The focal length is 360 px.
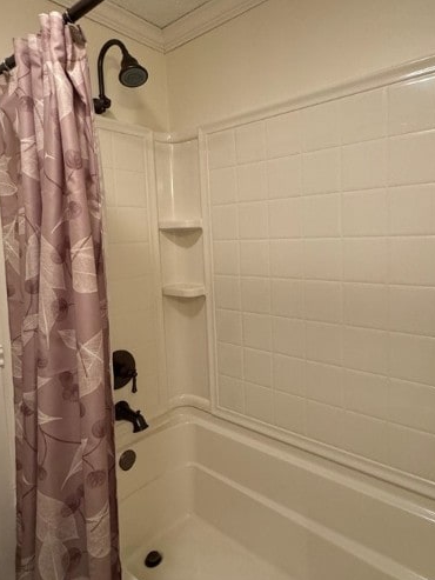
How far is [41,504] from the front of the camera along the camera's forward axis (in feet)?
3.24

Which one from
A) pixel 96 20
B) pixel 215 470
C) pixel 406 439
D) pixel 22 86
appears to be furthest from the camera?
pixel 215 470

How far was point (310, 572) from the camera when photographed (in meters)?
1.29

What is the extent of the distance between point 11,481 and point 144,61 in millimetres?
1718

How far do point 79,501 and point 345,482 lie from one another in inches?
33.0

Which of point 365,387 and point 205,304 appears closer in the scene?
point 365,387

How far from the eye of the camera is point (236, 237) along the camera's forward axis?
1462 mm

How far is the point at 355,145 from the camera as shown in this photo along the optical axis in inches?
42.7

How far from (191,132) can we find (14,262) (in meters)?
0.90

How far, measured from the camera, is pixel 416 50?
0.94m

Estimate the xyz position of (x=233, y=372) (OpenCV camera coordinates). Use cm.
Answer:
(8, 35, 157)

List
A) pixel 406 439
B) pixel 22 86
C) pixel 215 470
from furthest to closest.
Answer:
pixel 215 470, pixel 406 439, pixel 22 86

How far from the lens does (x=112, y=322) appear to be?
5.03ft

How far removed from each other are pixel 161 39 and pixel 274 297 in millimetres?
1277

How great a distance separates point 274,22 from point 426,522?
1743 mm

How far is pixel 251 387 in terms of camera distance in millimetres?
1510

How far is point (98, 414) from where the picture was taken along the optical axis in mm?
919

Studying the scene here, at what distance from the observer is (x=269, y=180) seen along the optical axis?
1.31m

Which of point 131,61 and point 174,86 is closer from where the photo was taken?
point 131,61

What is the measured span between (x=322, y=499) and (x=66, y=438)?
0.90 meters

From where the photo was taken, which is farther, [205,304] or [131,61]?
[205,304]

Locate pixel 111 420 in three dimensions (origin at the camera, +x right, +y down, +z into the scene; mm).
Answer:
(-269, 334, 990)

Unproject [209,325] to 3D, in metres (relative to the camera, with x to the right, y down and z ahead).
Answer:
(-0.02, 0.15, 1.62)
